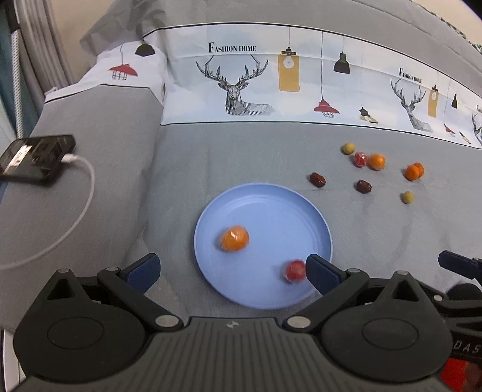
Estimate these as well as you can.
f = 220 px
Edge to edge, the orange fruit at <235, 238> spans 4.1cm.
The distance between the camera and the orange fruit at <235, 238> comes out to 29.8cm.
Of the blue plate at <286, 229> and the yellow-green fruit at <348, 149>, the one farther from the camera is the yellow-green fruit.
